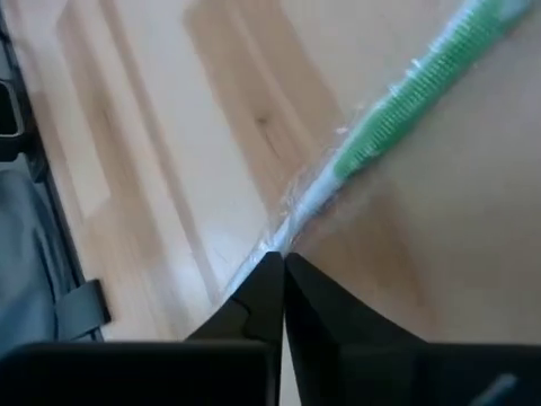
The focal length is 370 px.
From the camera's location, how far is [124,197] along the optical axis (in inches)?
7.01

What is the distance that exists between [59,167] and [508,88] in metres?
0.23

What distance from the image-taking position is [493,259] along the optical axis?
8.8cm

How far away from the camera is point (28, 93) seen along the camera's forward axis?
9.30 inches

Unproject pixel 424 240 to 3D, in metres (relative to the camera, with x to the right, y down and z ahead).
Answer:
(0.040, 0.010, 0.097)

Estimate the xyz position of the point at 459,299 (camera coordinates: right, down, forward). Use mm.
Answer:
(47, 24, 93)

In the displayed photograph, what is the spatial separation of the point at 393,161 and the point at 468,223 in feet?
0.08

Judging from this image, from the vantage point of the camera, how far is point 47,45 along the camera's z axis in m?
0.21

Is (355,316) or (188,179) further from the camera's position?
(188,179)

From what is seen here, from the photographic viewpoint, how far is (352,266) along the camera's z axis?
0.11 meters

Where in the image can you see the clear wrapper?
(286, 231)

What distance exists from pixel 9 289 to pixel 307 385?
0.65 m

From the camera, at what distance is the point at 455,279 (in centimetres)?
9.4

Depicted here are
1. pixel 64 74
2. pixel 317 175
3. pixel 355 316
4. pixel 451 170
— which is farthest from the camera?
pixel 64 74

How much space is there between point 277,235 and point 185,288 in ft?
0.19

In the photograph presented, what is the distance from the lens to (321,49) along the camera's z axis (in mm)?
110

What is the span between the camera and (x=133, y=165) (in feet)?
0.56

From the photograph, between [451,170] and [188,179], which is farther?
[188,179]
